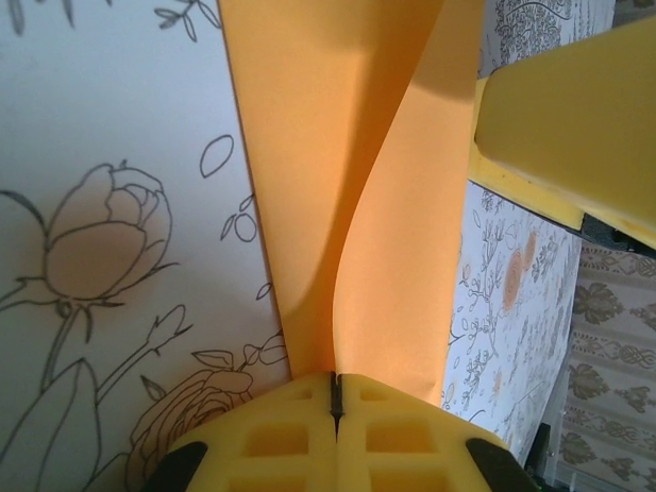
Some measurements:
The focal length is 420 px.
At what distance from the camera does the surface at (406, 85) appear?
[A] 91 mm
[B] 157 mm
A
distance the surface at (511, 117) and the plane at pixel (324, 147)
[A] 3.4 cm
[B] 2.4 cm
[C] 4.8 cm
A
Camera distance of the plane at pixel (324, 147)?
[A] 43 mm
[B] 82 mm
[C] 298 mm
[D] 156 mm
B
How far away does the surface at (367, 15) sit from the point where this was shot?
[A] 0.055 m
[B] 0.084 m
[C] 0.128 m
B
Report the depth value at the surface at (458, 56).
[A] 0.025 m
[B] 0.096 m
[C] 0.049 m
B
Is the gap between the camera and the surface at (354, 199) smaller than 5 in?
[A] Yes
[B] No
A
